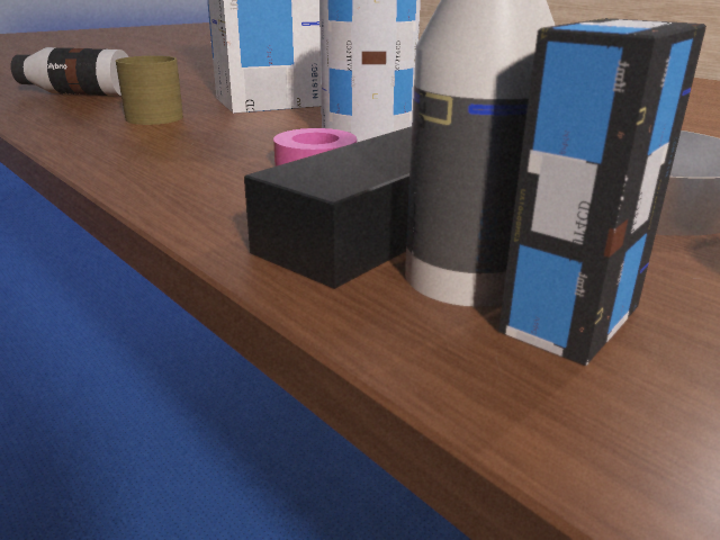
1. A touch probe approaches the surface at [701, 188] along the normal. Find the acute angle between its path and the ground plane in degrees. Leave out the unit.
1
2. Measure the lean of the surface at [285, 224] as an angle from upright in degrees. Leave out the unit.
0
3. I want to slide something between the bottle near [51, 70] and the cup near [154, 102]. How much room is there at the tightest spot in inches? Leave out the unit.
3.0
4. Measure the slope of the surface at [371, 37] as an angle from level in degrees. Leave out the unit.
90
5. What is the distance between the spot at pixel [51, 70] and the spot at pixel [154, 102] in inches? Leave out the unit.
6.9
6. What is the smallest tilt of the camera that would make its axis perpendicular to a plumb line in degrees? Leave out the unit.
26
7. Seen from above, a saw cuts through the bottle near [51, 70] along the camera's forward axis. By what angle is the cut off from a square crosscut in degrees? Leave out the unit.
9
